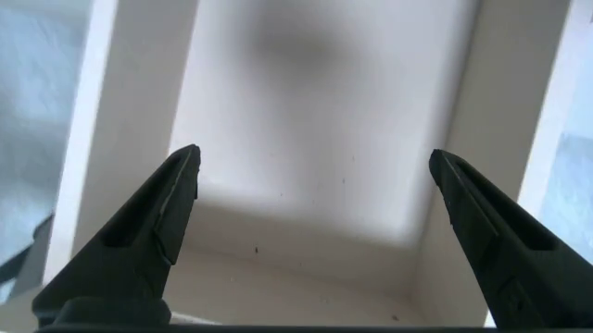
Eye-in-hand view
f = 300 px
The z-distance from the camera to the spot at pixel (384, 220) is 13.9 inches.
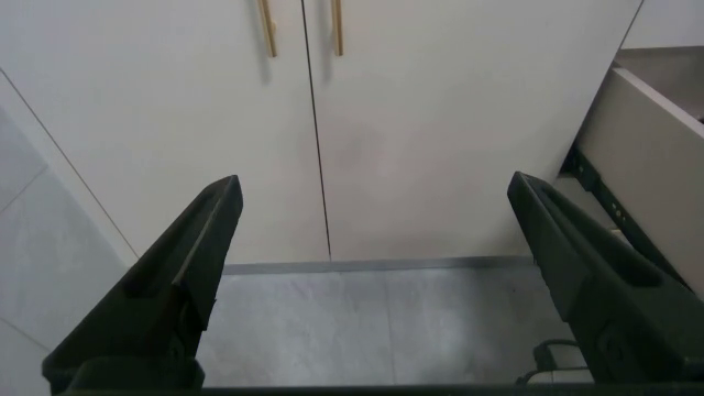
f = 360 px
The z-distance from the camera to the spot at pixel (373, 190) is 23.2 inches.
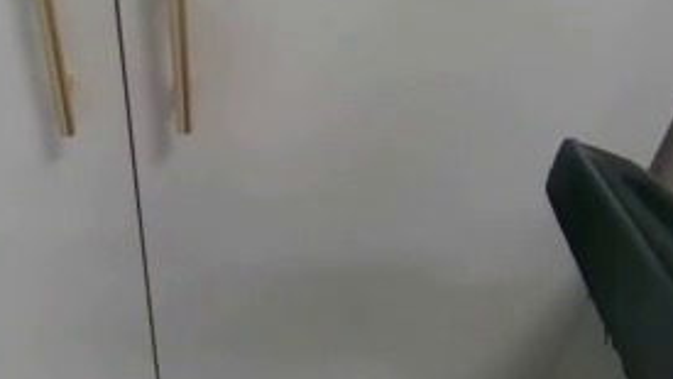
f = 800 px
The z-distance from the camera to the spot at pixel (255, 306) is 29.3 inches.
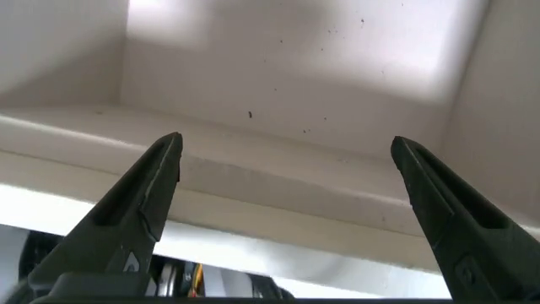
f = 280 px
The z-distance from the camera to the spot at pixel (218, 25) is 9.8 inches.
